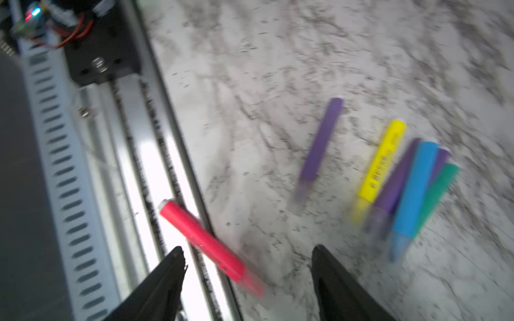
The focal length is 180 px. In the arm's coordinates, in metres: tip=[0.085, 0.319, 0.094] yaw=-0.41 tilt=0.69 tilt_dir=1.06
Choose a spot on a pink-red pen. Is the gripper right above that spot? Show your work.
Pink-red pen: at (205, 241)
Where the gripper would land: (244, 230)
Error right in the picture ≈ -0.035 m
Error up in the picture ≈ -0.007 m
Picture right, in the arm's axes = (cos(yaw), sin(yaw)) = (cos(-0.41), sin(-0.41)) = (0.917, -0.399)
Picture up, in the arm's axes = (-sin(yaw), cos(yaw)) = (0.399, 0.917)
Move = error right × picture right + error up × picture up = -0.035 × (0.917, -0.399) + (-0.007) × (0.399, 0.917) = (-0.035, 0.008) m
Goal = tip + move = (0.085, 0.319) + (-0.035, 0.008) = (0.050, 0.327) m
Distance to move = √((-0.035)² + 0.008²) = 0.036 m
Lined up (within 0.02 m)? 0.036 ≥ 0.02, so no
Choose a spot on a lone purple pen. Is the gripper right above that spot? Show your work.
Lone purple pen: at (322, 138)
Where the gripper would land: (244, 230)
Error right in the picture ≈ 0.081 m
Error up in the picture ≈ 0.087 m
Picture right, in the arm's axes = (cos(yaw), sin(yaw)) = (cos(-0.41), sin(-0.41)) = (0.917, -0.399)
Picture up, in the arm's axes = (-sin(yaw), cos(yaw)) = (0.399, 0.917)
Move = error right × picture right + error up × picture up = 0.081 × (0.917, -0.399) + 0.087 × (0.399, 0.917) = (0.109, 0.047) m
Goal = tip + move = (0.085, 0.319) + (0.109, 0.047) = (0.194, 0.366) m
Distance to move = √(0.109² + 0.047²) = 0.119 m
Lined up (within 0.02 m)? 0.119 ≥ 0.02, so no
